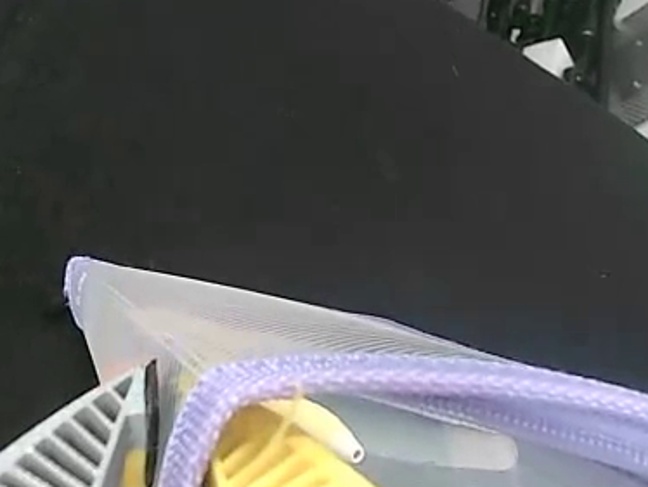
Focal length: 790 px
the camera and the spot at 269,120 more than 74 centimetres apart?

No

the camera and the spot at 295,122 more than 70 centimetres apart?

No

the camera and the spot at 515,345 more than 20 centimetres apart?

Yes

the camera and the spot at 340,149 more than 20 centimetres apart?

Yes

